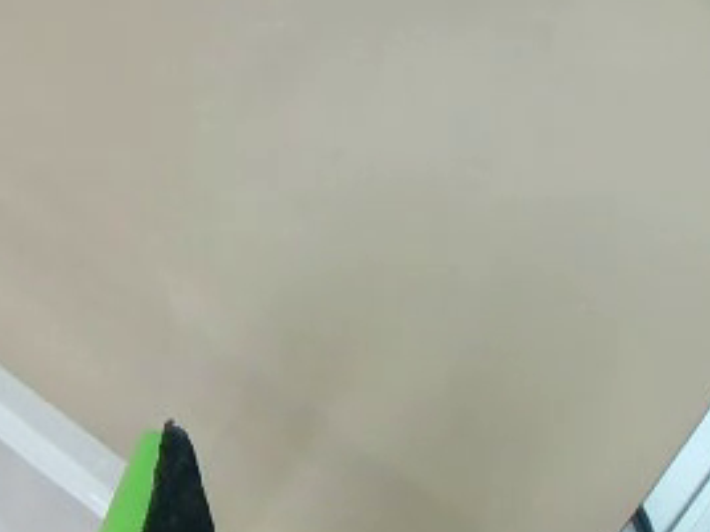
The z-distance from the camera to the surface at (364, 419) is 18.1 inches.
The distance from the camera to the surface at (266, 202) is 17.8 inches.
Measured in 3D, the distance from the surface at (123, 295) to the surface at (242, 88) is 4.5 inches.
